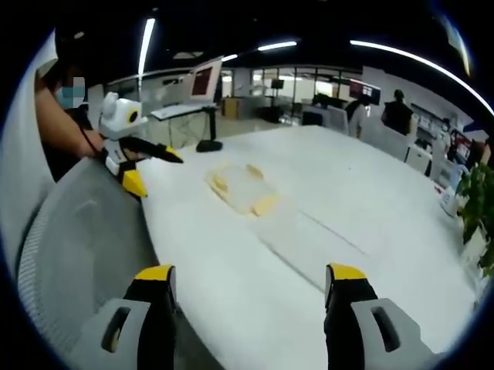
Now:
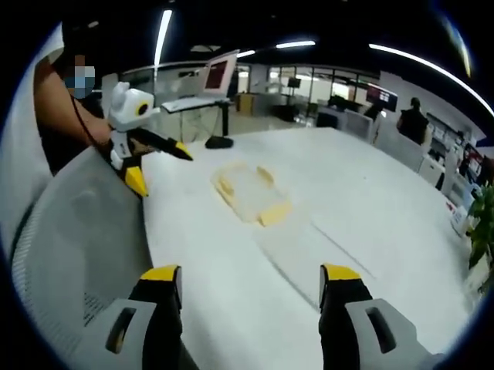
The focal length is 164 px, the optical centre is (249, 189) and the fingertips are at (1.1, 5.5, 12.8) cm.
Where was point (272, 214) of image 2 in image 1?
[265, 205]
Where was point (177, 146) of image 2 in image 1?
[168, 150]
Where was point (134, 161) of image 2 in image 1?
[130, 165]
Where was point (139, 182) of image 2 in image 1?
[137, 183]
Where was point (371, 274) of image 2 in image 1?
[367, 255]
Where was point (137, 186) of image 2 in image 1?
[135, 188]
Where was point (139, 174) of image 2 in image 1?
[136, 176]
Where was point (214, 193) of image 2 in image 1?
[209, 190]
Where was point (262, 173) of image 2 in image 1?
[252, 171]
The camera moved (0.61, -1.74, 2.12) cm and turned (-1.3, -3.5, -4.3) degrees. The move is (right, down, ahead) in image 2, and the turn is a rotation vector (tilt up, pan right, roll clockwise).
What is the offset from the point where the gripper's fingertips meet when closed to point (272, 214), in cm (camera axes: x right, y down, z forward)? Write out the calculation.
Same point in image 1: (265, 205)
Lens distortion: small
With the camera's turn undone = (265, 205) rotated by (1.3, 3.5, 4.3) degrees = (274, 203)
Parallax in y = 203 − 214 = -11 px
Pixels from centre = 203 − 189 = 14 px
Depth = (focal length × move down − pixels from centre × move ahead) / parallax = (164 × (-1.74) − 14 × 2.12) / (-11) = (-285.36 − 29.68) / (-11) = -315.04 / (-11) = 28.6 cm
Right of the camera ≈ 4.2 cm
Down from the camera ≈ 4.4 cm
From the fingertips = (right, down, depth) − fingertips = (4.2, 4.4, 28.6) − (1.1, 5.5, 12.8) = (3.1, -1.1, 15.8) cm
Is that point where the fingertips would close? no
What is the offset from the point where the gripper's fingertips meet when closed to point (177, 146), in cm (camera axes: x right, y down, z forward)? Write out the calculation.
Same point in image 1: (168, 150)
Lens distortion: too large to triangulate
Estimated depth ≈ 29.2 cm
Right of the camera ≈ -14.0 cm
Down from the camera ≈ -8.3 cm
From the fingertips = (right, down, depth) − fingertips = (-14.0, -8.3, 29.2) − (1.1, 5.5, 12.8) = (-15.1, -13.8, 16.4) cm
Is that point where the fingertips would close? no
